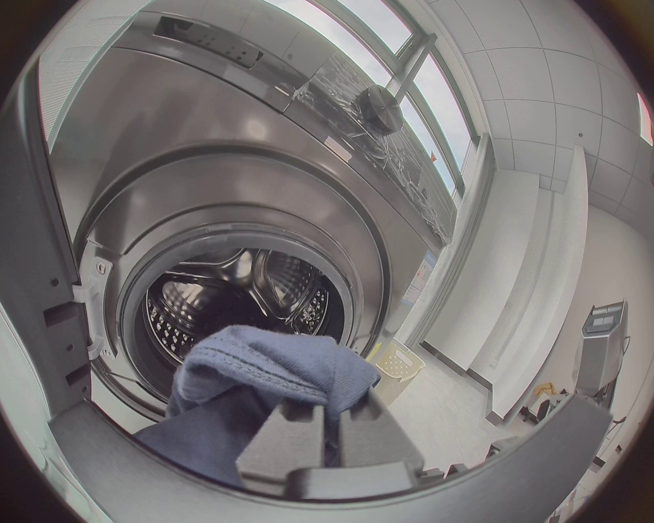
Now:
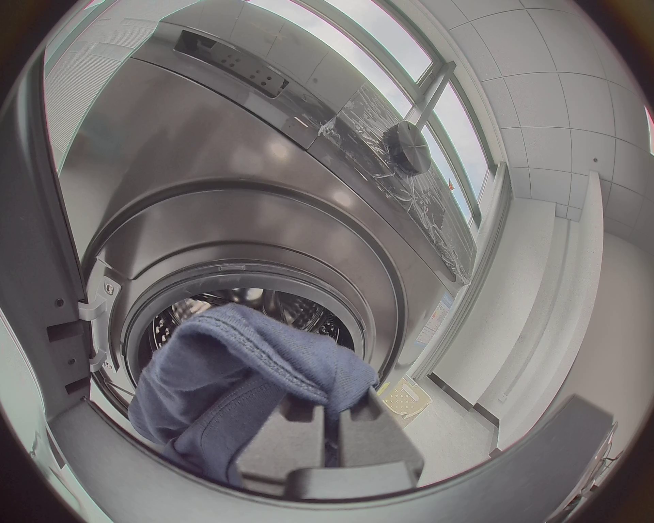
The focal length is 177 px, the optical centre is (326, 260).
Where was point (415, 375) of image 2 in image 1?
[408, 343]
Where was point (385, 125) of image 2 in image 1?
[356, 89]
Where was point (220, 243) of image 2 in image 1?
[206, 207]
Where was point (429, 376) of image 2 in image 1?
[421, 344]
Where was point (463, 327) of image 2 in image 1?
[450, 295]
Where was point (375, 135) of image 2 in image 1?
[347, 98]
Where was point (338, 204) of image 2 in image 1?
[316, 163]
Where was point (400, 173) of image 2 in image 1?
[373, 132]
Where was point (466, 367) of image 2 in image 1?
[456, 333]
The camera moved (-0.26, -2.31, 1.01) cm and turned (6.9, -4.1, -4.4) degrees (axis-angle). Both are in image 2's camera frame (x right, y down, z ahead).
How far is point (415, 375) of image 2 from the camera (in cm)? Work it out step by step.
In image 1: (408, 343)
Lens distortion: too large to triangulate
Depth ≈ 154.9 cm
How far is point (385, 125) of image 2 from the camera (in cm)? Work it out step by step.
In image 1: (356, 89)
Lens distortion: too large to triangulate
Depth ≈ 14.5 cm
